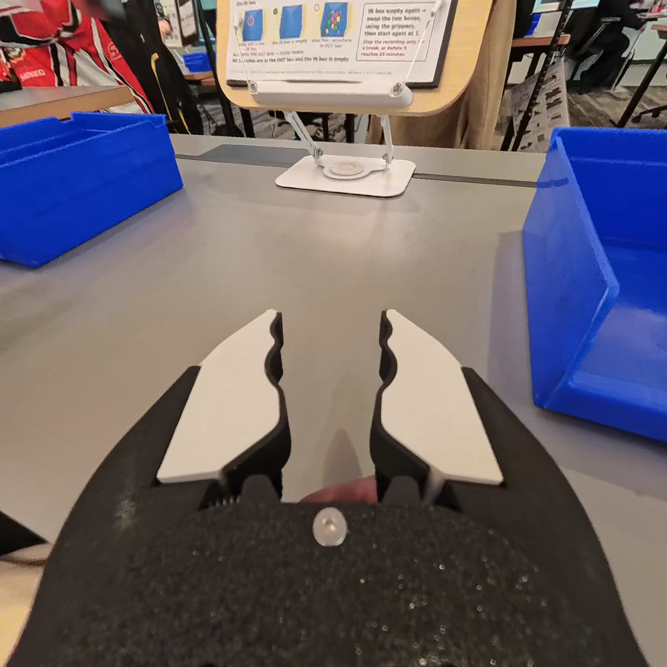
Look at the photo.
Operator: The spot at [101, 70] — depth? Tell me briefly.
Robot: Close to 40.4 in.
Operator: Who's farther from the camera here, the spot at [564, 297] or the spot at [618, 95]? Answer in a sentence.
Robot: The spot at [618, 95] is the more distant one.
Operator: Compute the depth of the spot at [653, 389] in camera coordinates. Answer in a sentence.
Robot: The camera is 5.7 in from the spot at [653, 389].
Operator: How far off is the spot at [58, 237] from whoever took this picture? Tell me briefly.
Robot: About 13.8 in.
